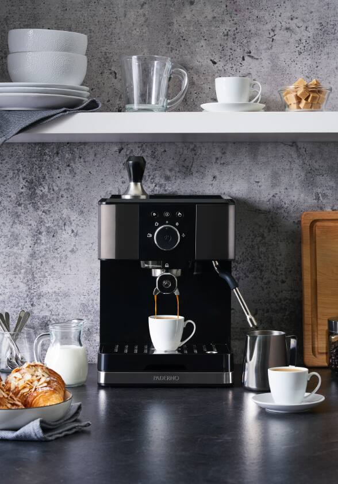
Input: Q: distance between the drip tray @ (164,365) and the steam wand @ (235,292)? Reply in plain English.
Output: Roughly 0.6 feet in a straight line.
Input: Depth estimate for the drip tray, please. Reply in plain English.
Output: I'd estimate 5.6 feet.
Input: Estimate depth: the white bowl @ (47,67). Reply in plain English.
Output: Roughly 5.8 feet.
